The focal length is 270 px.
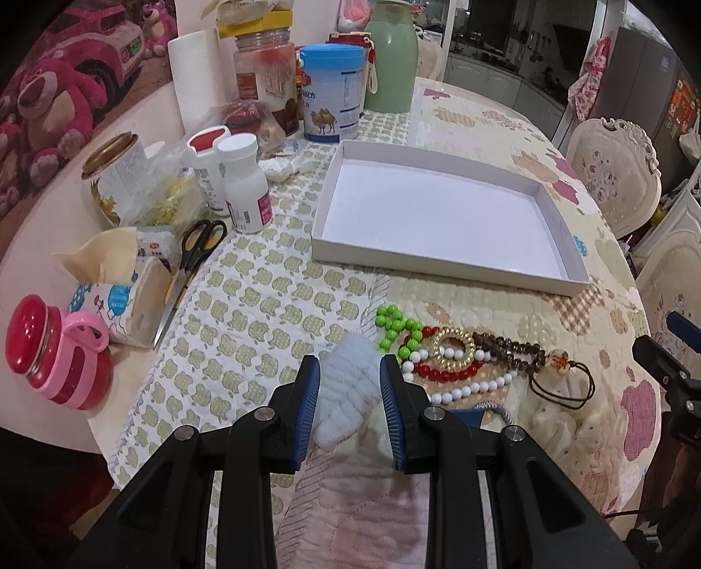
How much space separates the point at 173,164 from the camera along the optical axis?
0.24 metres

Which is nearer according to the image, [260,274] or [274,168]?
[260,274]

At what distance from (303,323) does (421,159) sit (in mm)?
298

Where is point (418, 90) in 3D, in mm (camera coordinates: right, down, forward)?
(206, -622, 632)

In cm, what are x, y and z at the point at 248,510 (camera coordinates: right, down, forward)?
(-2.3, 4.9, 4.3)

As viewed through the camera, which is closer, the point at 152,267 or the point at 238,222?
the point at 152,267

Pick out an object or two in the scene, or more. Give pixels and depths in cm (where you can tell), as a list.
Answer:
- gold ring bracelet (454, 345)
- brown bead string (508, 350)
- green flask (390, 57)
- tray stand pill bottles (246, 188): 24.3 cm
- empty white tray (565, 245): 28.6 cm
- fluffy pale-blue scrunchie (348, 385): 17.6 cm

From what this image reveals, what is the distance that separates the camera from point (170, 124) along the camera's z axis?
29.7cm

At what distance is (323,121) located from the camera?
0.37 meters

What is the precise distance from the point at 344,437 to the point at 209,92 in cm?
47.9

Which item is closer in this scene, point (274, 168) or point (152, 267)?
point (152, 267)

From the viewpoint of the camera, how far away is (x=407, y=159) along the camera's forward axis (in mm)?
363

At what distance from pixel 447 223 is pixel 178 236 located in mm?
328

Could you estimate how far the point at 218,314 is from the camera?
234 mm

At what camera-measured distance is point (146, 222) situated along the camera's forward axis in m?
0.24

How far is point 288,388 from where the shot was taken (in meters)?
0.10

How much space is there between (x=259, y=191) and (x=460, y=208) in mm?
251

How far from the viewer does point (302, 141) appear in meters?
0.41
